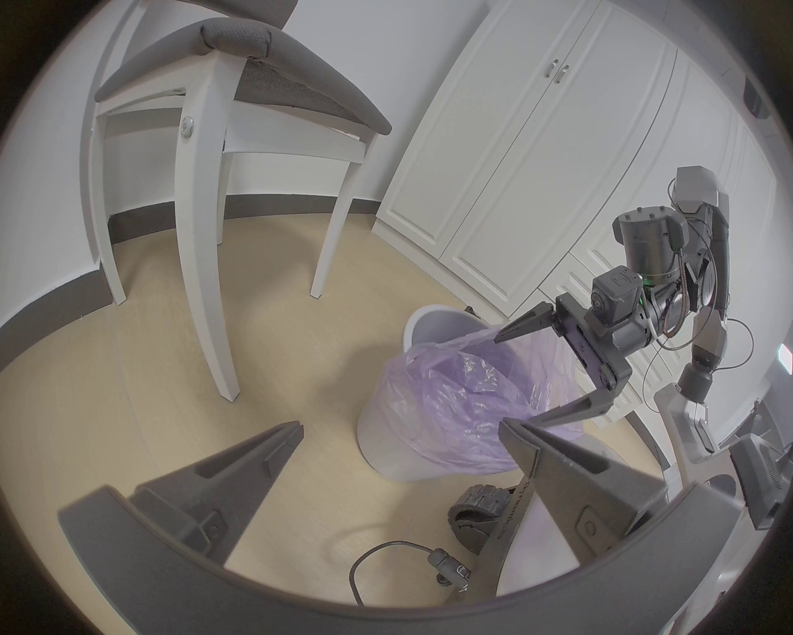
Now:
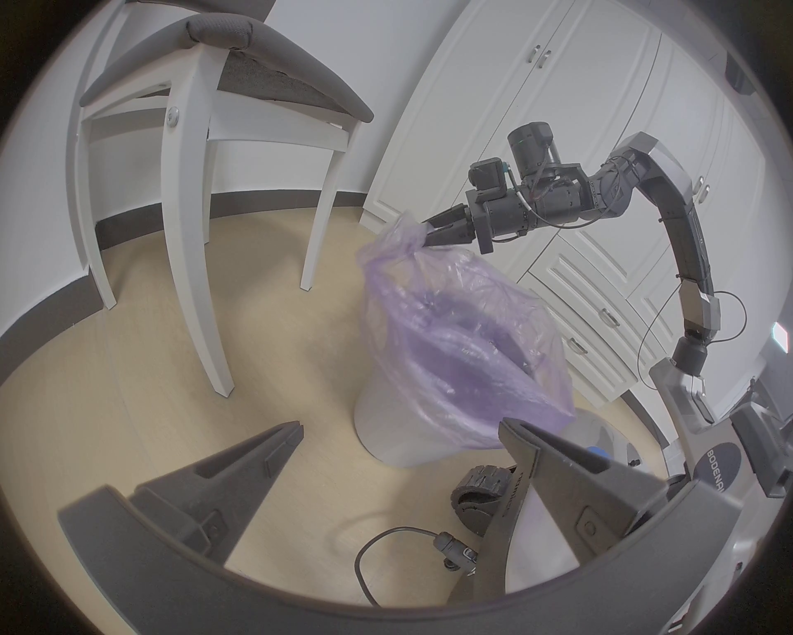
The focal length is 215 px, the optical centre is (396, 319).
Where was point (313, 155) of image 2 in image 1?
[329, 164]
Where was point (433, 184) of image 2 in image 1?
[447, 196]
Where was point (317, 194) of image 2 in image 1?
[332, 201]
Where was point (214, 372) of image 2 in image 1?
[221, 378]
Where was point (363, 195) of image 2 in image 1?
[377, 203]
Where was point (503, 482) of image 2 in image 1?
[501, 502]
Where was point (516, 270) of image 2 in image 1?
[526, 287]
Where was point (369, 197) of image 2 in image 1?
[382, 206]
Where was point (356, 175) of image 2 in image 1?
[371, 183]
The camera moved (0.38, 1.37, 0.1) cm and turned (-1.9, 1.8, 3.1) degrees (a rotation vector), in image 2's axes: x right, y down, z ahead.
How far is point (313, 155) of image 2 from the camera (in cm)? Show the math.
Same point in image 1: (329, 164)
Lens distortion: too large to triangulate
Estimated depth ≈ 75.9 cm
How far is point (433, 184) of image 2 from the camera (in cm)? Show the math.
Same point in image 1: (447, 196)
Lens distortion: too large to triangulate
Estimated depth ≈ 79.6 cm
